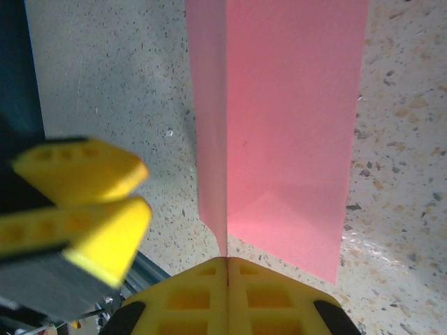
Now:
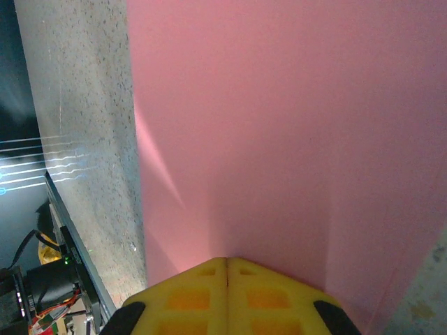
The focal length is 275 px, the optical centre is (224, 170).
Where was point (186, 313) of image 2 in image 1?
on the gripper
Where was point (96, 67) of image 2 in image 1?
out of view
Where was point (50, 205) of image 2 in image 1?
hidden
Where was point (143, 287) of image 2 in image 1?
[181, 172]
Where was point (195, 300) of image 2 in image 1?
moved
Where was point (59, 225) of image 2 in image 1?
hidden
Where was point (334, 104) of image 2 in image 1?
out of view
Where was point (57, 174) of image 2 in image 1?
hidden
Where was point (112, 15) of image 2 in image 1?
out of view
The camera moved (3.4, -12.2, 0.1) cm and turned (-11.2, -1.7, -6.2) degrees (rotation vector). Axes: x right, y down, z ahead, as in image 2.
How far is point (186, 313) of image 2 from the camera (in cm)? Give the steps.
In image 1: it moves with the camera, so can't triangulate
Depth ≈ 6.0 cm
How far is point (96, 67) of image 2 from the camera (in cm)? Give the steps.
In image 1: out of view, so can't triangulate
Depth ≈ 17.9 cm
